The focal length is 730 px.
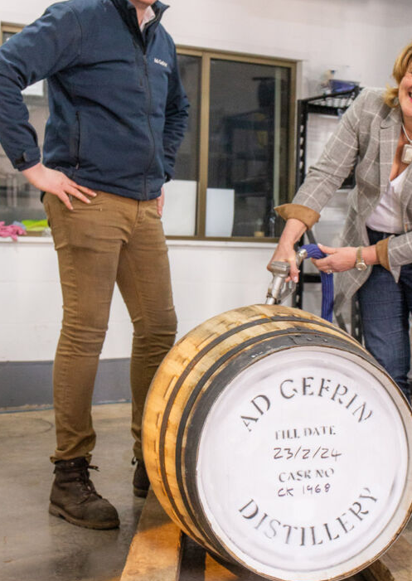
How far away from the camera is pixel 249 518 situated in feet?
5.03

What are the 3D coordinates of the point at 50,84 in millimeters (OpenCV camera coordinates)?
(-464, -613, 2184)

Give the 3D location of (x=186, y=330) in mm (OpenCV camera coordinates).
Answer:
(-118, 248, 4590)

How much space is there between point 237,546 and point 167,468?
0.22 metres

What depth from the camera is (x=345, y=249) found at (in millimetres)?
2123

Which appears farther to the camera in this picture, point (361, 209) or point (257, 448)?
point (361, 209)

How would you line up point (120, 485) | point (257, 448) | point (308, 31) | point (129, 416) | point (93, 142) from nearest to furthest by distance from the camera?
point (257, 448) → point (93, 142) → point (120, 485) → point (129, 416) → point (308, 31)

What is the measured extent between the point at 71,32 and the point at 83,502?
4.55 feet

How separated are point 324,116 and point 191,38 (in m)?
1.08

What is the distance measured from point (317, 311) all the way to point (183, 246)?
1101 millimetres

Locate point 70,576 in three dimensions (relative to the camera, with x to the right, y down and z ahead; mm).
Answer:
(-346, 735, 1930)

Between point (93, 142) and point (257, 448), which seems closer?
point (257, 448)

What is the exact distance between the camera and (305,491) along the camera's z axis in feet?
5.13

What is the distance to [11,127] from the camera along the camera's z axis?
2037mm

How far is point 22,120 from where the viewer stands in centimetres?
205

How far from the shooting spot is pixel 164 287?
235cm

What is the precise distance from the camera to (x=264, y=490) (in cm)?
154

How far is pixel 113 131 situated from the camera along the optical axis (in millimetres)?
2164

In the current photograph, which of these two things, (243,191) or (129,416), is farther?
(243,191)

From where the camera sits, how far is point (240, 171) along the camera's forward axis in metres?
4.98

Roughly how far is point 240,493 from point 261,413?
0.56 ft

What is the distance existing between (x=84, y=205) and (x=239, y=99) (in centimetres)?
302

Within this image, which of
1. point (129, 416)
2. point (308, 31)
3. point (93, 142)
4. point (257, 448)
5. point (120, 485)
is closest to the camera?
point (257, 448)
